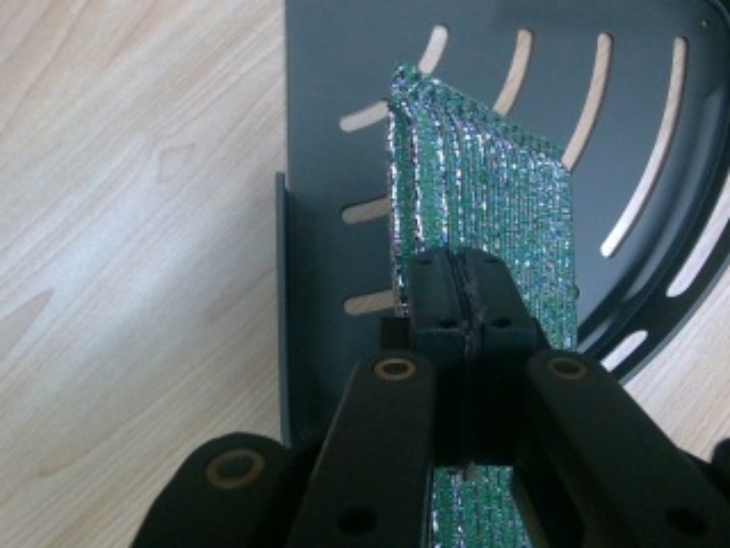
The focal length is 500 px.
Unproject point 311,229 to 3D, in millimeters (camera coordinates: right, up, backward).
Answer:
(-23, 20, -222)

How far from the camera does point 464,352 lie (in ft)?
0.268

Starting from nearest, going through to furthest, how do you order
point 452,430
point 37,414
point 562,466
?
point 562,466 → point 452,430 → point 37,414

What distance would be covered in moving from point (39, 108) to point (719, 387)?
0.336 meters

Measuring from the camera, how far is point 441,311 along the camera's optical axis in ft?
0.286

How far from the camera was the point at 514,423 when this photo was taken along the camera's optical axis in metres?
0.081

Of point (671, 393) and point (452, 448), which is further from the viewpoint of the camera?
point (671, 393)

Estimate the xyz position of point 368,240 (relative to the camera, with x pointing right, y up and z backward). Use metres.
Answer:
(0.002, 0.015, -0.223)

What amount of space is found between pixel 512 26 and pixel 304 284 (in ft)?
0.510

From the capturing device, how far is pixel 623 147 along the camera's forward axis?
230mm

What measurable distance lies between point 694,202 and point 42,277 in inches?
11.72

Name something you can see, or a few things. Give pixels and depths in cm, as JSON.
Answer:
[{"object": "tray", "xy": [653, 69], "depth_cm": 23.1}]

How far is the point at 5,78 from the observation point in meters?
0.218

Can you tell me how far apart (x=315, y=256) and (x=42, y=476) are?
14.5 centimetres

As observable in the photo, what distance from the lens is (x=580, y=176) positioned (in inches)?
8.99

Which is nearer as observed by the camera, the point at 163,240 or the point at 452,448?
the point at 452,448

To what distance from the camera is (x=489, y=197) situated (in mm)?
153

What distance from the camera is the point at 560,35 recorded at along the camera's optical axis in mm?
230
